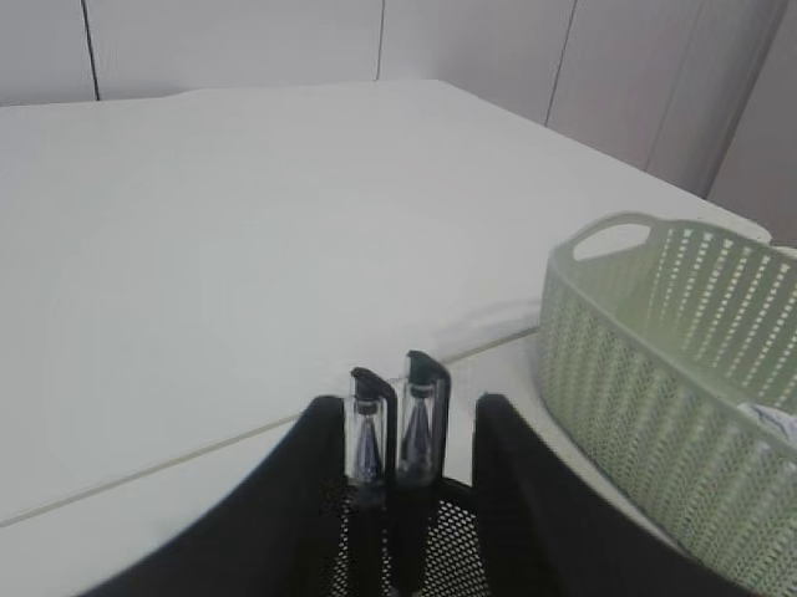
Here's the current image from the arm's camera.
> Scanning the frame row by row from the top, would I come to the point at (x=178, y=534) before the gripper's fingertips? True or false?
False
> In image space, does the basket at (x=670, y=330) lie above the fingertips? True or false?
True
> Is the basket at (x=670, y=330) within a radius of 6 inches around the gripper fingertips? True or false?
False
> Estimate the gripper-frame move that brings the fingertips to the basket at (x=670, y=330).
Right by 7.0 inches, then down by 4.2 inches, then forward by 10.6 inches
